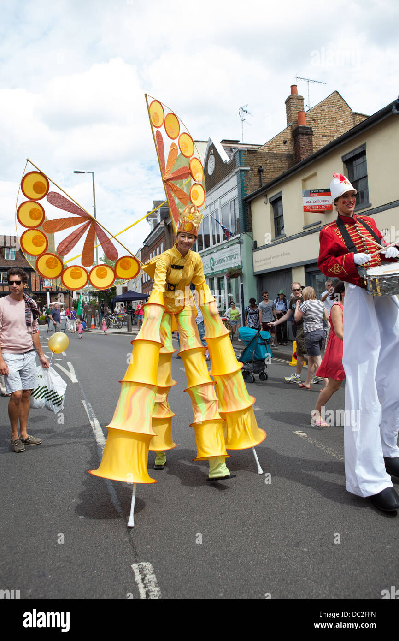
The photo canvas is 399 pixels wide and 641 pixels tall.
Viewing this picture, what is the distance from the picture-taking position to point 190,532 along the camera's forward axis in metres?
2.81

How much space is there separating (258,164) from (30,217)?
18.8m

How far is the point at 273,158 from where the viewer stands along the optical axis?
21.2m

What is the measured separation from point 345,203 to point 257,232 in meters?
17.1

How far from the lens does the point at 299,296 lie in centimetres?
904

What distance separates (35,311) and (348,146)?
11726mm

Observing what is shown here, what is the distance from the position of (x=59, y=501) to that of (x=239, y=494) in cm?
142

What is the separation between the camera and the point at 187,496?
3.40m

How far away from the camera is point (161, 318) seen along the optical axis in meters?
3.25

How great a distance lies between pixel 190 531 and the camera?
9.30 feet

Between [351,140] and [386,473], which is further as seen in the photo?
[351,140]

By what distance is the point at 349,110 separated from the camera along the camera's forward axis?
21.5m

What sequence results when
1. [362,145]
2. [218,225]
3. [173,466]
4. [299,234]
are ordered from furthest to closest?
[218,225] > [299,234] > [362,145] > [173,466]

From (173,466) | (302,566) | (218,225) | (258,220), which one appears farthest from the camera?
(218,225)

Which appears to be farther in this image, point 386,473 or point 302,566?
point 386,473

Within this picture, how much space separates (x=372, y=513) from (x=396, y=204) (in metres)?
10.4

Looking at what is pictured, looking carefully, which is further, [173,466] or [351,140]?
[351,140]

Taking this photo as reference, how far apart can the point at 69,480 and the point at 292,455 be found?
2120 millimetres

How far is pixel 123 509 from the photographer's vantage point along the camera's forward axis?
3232mm

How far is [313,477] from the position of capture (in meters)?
3.65

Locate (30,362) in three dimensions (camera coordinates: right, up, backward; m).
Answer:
(-1.94, -0.48, -4.96)

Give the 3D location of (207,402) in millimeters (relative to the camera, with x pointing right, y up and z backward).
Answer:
(66, -669, -3521)

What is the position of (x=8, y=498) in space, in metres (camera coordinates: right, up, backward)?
(-1.56, -1.45, -3.50)
